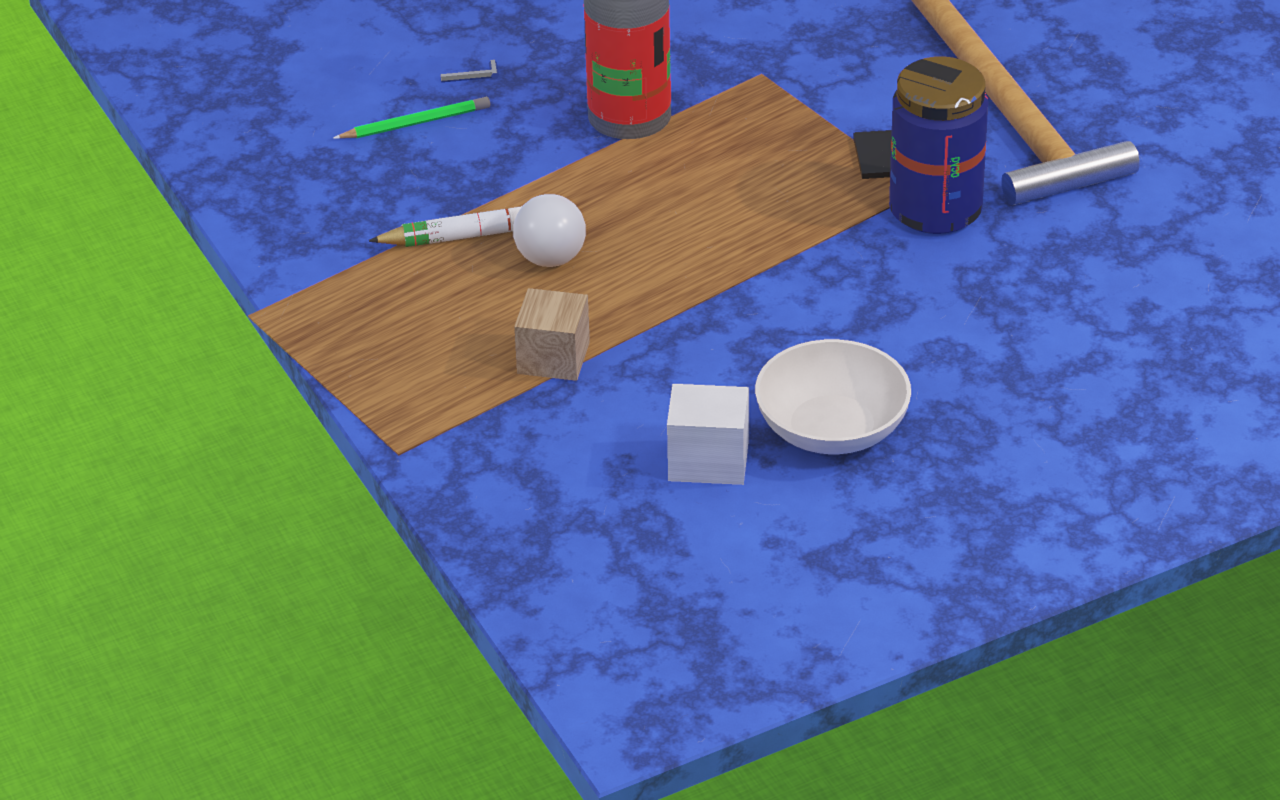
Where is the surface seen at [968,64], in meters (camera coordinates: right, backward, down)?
(0.256, -2.679, -0.261)

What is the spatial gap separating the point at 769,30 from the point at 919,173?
31.6 cm

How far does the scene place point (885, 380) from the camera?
2560 mm

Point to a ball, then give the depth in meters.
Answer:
[549,230], 2.662 meters

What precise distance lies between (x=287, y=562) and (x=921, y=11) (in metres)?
0.884

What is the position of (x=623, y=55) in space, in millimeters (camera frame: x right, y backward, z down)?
(-13, -2771, -278)

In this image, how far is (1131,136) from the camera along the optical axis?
281.7 centimetres

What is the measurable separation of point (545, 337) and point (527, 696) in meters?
0.335

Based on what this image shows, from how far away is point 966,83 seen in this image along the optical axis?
266.0 cm

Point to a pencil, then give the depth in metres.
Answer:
[416,118], 2.844 metres

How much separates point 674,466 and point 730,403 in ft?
0.203

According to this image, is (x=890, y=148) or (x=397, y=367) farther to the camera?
(x=890, y=148)

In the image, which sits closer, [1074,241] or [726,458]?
[726,458]

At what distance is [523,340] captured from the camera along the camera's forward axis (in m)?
2.580

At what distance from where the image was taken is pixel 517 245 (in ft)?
8.804

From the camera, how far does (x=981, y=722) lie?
319.8 cm

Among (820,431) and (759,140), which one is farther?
(759,140)

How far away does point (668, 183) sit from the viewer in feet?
9.119

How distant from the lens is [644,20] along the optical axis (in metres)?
2.753
